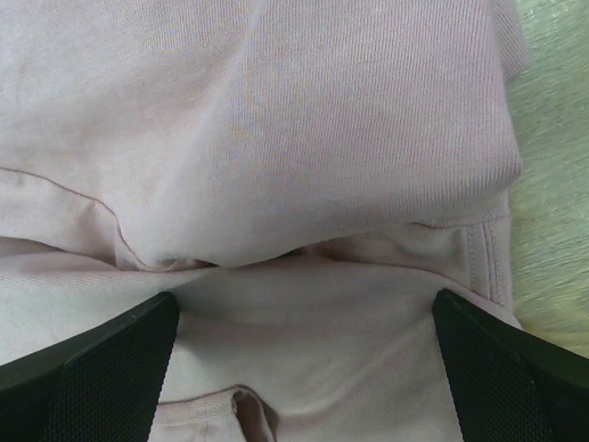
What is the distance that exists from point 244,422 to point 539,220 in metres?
0.12

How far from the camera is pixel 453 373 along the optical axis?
0.13m

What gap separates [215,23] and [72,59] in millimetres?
47

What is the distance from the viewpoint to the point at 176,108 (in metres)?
0.14

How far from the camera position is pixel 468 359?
116mm

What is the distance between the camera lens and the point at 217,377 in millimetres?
160

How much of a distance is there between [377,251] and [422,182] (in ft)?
0.10

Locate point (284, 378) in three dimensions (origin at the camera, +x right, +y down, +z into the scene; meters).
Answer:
(-0.004, 0.055, 0.155)

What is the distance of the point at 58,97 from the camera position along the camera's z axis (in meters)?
0.14

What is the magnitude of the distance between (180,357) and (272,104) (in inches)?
3.74

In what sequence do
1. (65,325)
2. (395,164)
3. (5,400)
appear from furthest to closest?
(65,325)
(395,164)
(5,400)

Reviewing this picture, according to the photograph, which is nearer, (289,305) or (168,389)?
(289,305)

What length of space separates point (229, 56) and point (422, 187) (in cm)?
6.8

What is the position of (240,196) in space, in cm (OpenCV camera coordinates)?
(-1.5, -0.7, 12.6)

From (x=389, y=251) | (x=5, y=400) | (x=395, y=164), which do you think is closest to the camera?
(x=5, y=400)

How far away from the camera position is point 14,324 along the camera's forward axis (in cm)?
16.3

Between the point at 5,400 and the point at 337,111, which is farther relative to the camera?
the point at 337,111

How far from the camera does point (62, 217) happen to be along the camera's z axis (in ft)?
0.53

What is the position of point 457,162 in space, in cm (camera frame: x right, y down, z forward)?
(4.1, -1.5, 11.2)

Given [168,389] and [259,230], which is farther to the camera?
[168,389]

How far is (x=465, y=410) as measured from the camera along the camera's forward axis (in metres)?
0.12

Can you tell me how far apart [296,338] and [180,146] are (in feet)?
0.24

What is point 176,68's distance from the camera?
13.8cm
